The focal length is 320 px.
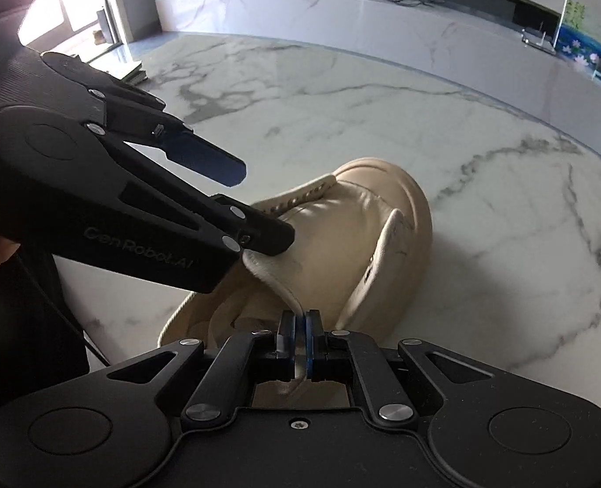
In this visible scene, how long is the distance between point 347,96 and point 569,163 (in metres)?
0.387

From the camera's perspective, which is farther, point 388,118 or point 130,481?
point 388,118

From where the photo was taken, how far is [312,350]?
0.097 meters

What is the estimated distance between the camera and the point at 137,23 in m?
1.885

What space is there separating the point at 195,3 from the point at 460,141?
2172 mm

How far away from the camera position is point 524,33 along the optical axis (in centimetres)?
99.3

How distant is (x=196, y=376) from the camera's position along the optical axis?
0.079 meters

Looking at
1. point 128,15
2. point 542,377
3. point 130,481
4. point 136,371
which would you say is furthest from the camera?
point 128,15

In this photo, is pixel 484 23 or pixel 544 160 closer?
pixel 544 160

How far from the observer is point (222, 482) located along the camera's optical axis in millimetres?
39

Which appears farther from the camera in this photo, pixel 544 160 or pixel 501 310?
pixel 544 160

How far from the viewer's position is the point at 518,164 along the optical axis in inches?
14.80

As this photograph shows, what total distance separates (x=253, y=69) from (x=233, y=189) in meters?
0.393

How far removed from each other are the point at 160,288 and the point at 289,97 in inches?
15.24

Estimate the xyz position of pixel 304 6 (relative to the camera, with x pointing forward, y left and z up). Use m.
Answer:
(1.379, -0.018, 1.228)

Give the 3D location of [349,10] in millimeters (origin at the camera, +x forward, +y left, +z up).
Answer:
(1276, -234, 1117)

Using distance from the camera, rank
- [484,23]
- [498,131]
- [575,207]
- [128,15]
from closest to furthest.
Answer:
[575,207] → [498,131] → [484,23] → [128,15]

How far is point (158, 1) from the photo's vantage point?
1.814 metres

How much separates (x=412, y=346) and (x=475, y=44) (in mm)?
1484

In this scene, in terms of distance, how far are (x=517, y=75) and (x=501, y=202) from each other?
3.846ft

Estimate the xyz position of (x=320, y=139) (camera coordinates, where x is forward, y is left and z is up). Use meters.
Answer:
(0.430, -0.027, 0.141)

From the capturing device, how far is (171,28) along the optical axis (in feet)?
6.422

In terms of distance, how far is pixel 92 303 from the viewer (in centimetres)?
29.1
